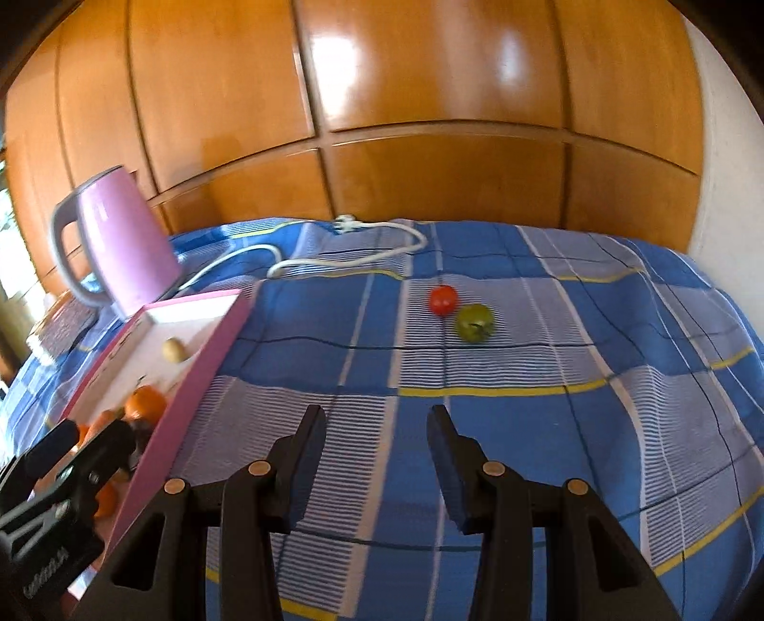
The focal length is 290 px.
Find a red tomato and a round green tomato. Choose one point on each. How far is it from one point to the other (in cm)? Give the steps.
Red tomato: at (444, 298), depth ~ 25.8 cm
Round green tomato: at (473, 322), depth ~ 21.9 cm
Difference across the image ~ 2.6 cm
Depth difference = 25.8 - 21.9 = 3.9 cm
Distance = sqrt(difference across the image**2 + depth difference**2) = sqrt(2.6**2 + 3.9**2) = 4.7 cm
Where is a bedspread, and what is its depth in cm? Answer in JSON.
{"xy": [619, 374], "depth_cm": 16.9}
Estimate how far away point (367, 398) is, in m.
0.21
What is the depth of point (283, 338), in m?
0.27
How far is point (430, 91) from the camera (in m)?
0.31
